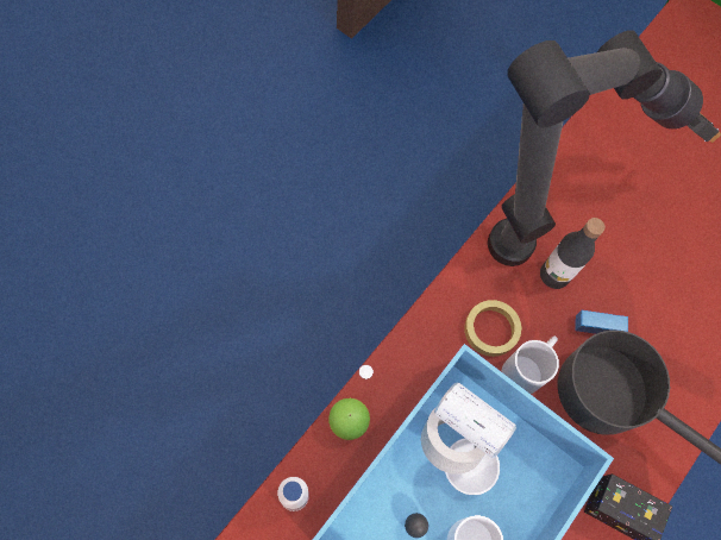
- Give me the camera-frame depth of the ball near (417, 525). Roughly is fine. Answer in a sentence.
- Relative to the camera, the ball near (417, 525) sits at a depth of 1.3 m.
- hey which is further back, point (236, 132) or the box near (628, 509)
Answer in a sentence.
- Ranking point (236, 132) and the box near (628, 509) by depth, the farther comes out as point (236, 132).
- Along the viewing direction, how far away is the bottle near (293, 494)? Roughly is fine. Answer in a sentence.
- From the lens, the bottle near (293, 494) is about 1.2 m away.
